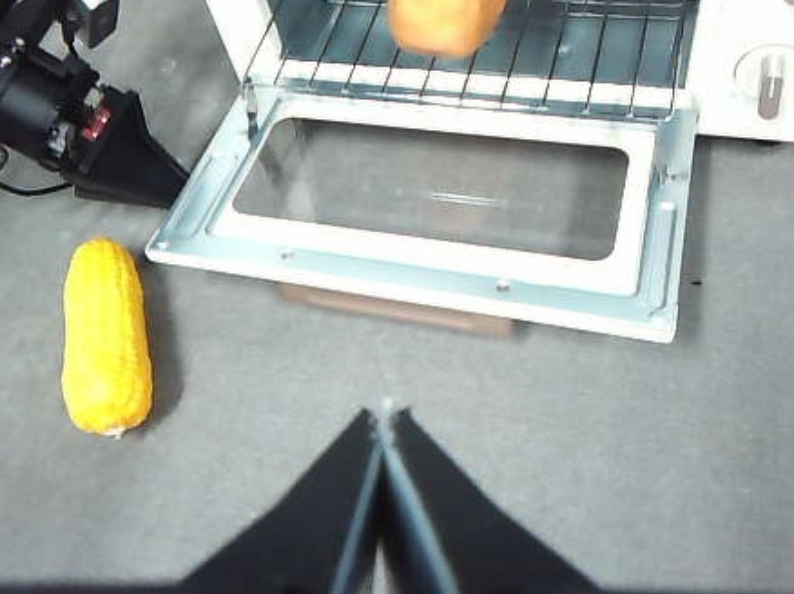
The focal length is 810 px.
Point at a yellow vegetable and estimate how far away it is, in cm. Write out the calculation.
Location: (107, 379)
Endpoints: (66, 337), (145, 337)
Size in pixels = 145 - 66 = 79 px
Real size ≈ 4.2 cm
Depth = focal length * real size / size in pixels = 810 * 4.2 / 79 = 43.1 cm
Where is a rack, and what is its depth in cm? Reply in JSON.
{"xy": [586, 44], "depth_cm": 54.1}
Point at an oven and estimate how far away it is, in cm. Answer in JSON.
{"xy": [510, 180], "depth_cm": 52.5}
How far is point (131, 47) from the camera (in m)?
0.653
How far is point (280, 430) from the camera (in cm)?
44.6
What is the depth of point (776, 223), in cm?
47.6
